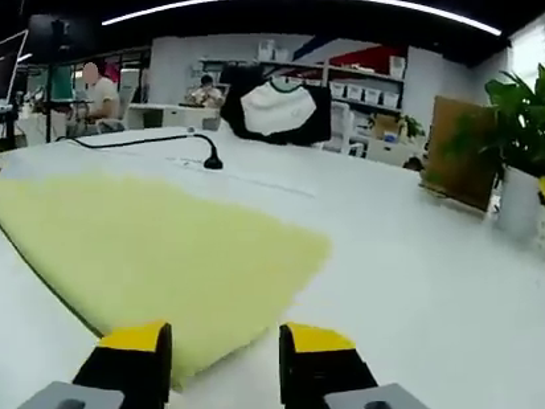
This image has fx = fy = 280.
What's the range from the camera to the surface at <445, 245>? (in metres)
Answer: 0.329
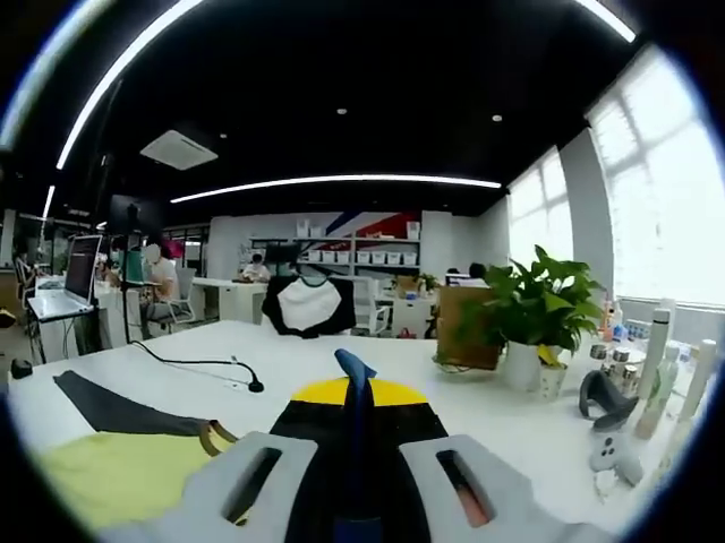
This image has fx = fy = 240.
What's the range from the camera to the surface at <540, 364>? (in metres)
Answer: 0.405
